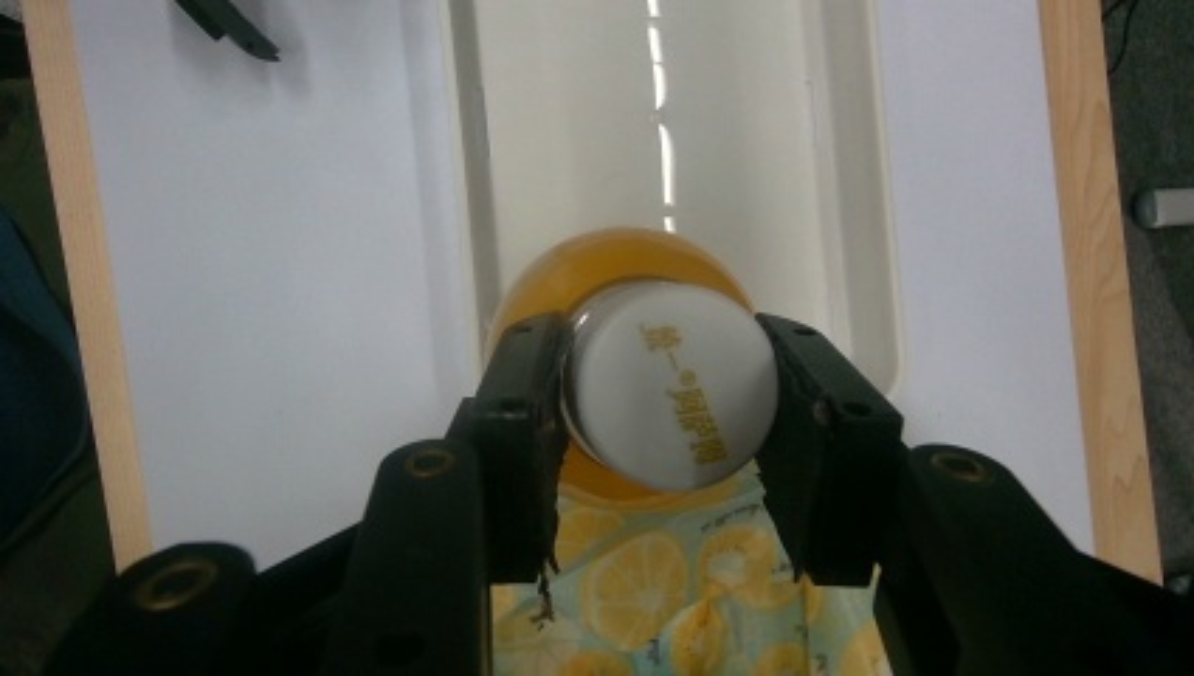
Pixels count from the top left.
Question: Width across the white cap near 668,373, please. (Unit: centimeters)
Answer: approximately 3.1 cm

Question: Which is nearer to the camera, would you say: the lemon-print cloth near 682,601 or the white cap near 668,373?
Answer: the white cap

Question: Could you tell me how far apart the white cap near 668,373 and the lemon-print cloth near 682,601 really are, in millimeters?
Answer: approximately 175 mm

